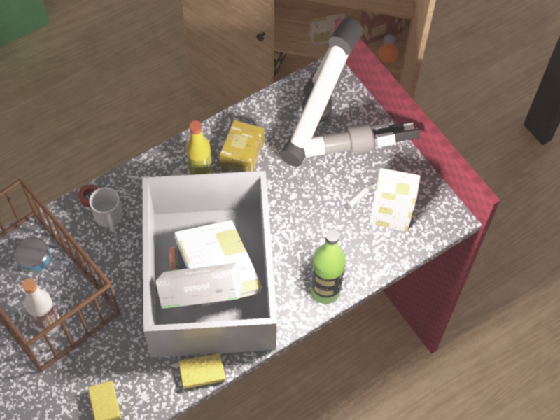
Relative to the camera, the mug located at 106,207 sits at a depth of 9 feet.
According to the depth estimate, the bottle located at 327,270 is 8 feet from the camera.
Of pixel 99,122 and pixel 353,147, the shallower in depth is pixel 353,147.
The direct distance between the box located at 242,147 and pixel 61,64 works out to 5 feet.
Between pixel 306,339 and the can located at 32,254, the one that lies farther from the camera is pixel 306,339.
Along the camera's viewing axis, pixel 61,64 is 13 feet out.
